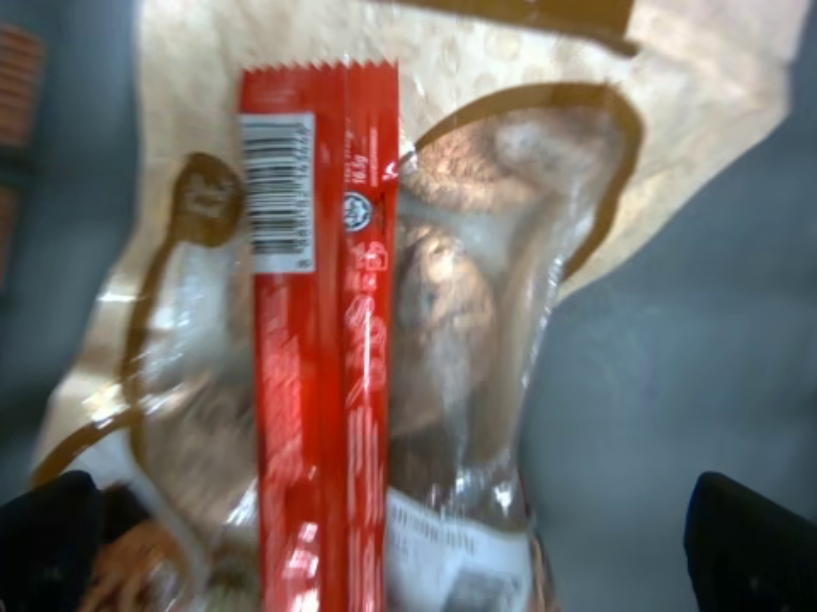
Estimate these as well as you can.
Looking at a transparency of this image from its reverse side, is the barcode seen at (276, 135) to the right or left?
right

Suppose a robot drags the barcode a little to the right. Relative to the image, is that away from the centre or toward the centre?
toward the centre

